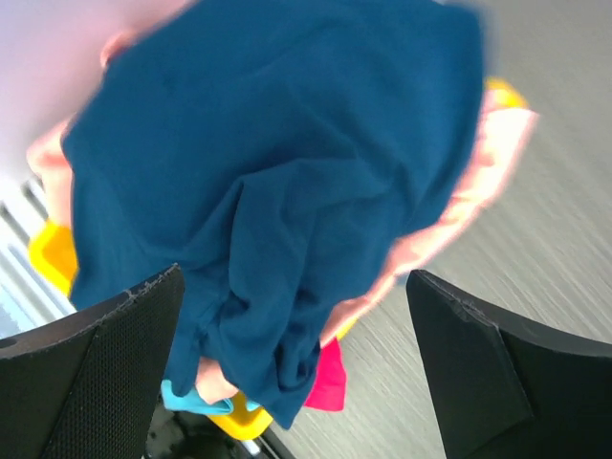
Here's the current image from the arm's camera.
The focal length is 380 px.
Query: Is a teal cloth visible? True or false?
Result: true
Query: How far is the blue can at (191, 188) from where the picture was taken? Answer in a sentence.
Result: This photo doesn't show any blue can.
